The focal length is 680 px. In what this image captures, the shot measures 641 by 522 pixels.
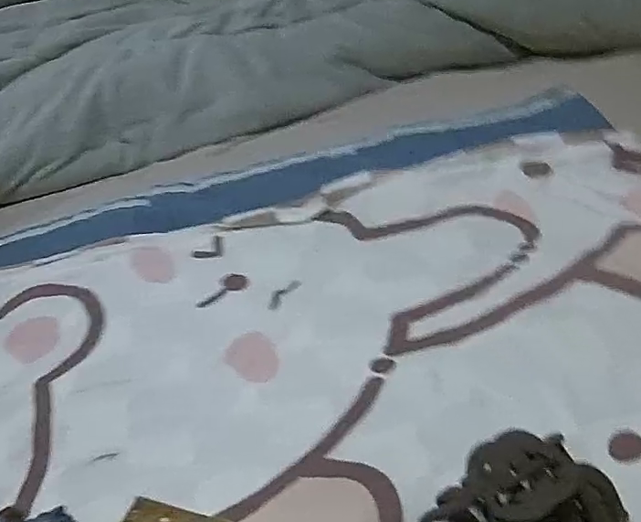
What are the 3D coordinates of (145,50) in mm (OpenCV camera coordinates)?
(-181, -225, 680)

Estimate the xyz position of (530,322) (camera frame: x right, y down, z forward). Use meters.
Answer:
(0.122, 0.033, 0.382)

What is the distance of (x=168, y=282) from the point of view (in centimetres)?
47.2

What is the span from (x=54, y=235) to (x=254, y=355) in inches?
10.34

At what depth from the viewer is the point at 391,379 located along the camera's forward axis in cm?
37.1

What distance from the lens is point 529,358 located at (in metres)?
0.361

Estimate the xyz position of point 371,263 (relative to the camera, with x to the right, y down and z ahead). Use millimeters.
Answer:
(33, 2, 451)

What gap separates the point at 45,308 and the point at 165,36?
1.174 ft

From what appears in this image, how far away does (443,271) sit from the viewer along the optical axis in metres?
0.434

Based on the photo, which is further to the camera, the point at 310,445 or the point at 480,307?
the point at 480,307

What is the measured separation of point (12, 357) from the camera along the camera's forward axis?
0.434 m

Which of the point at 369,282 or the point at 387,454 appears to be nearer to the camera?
the point at 387,454

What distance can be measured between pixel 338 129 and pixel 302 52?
0.332 feet

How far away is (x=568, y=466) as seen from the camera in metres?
0.256

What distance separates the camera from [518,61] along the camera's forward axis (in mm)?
720

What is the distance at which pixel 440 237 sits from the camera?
46.1 cm

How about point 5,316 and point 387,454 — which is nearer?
point 387,454

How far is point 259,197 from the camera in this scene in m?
0.552

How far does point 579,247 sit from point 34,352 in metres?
0.371

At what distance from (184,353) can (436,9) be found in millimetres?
474

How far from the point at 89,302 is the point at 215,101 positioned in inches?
11.31

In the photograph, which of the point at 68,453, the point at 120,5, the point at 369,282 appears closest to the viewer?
the point at 68,453

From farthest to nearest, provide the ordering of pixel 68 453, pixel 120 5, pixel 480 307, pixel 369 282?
pixel 120 5 → pixel 369 282 → pixel 480 307 → pixel 68 453
